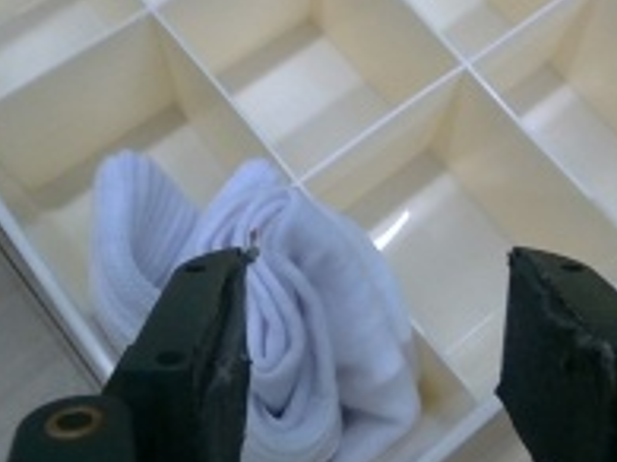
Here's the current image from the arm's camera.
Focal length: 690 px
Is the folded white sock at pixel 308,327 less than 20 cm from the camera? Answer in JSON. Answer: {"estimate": true}
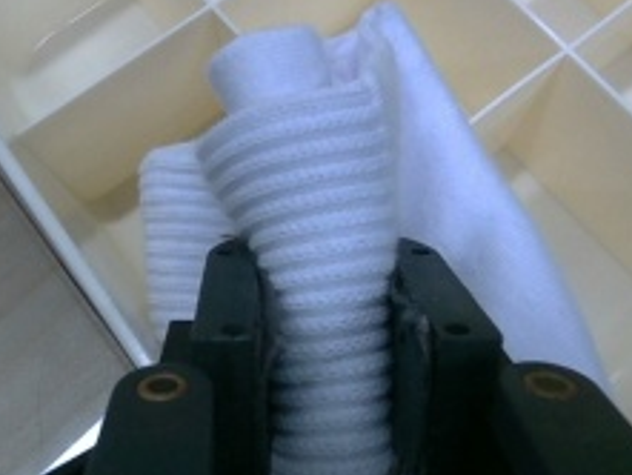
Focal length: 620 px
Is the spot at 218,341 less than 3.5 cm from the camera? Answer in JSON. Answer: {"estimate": false}
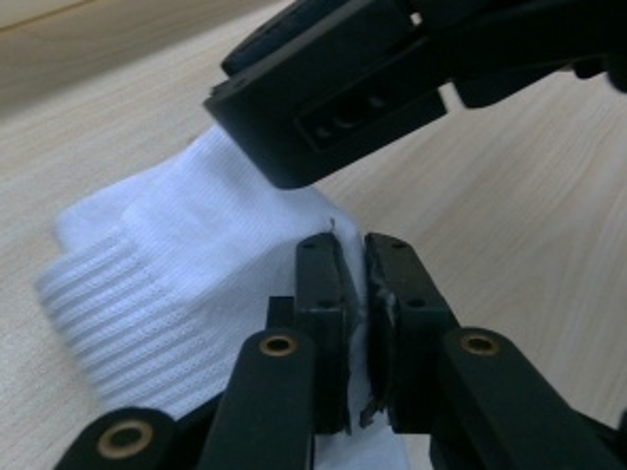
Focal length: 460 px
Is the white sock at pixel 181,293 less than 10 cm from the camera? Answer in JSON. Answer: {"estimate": true}
